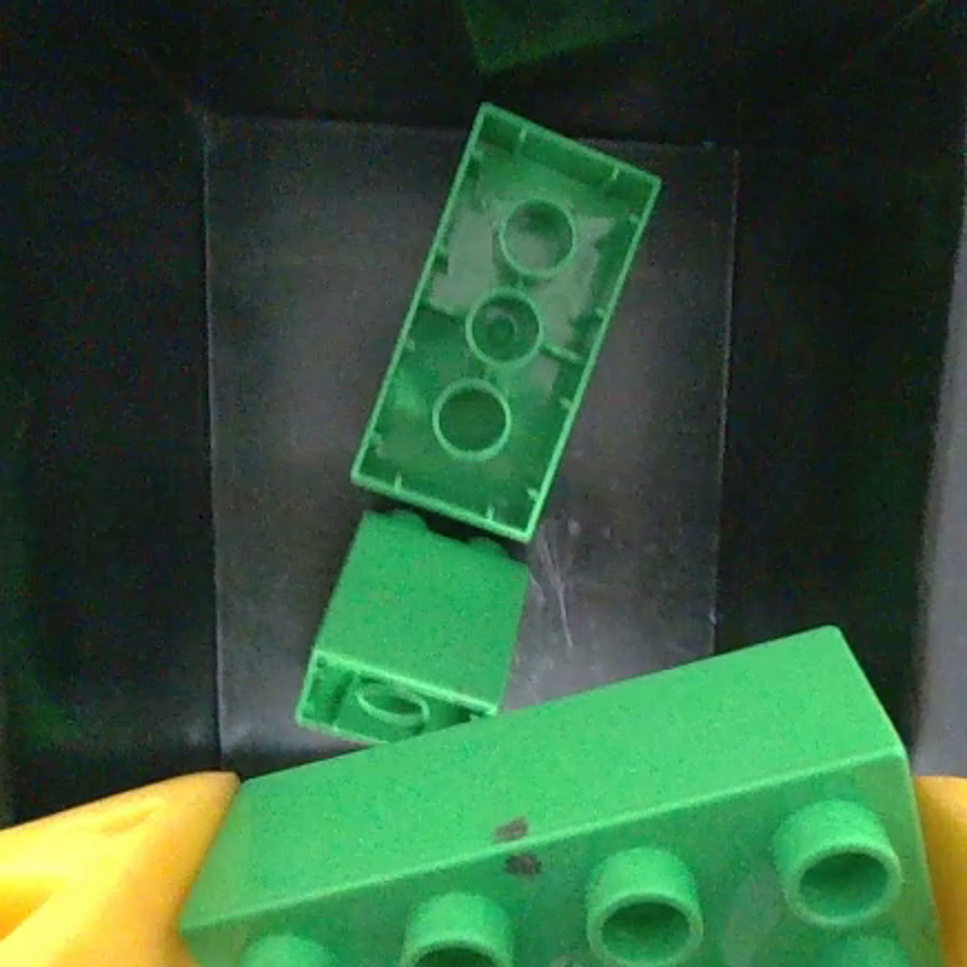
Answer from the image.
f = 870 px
the black container at (160, 187) side-to-side offset from the jaws	Left by 6.4 cm.
fingertip-to-green lego at (411, 657) lateral offset	Left by 2.6 cm.
distance, fingertips to the small green plastic brick at (544, 216)	9.7 cm.
forward reach from the jaw tips to the green lego at (411, 657)	4.7 cm.
jaw tips to the black container at (160, 187) forward along the approach axis	7.3 cm.
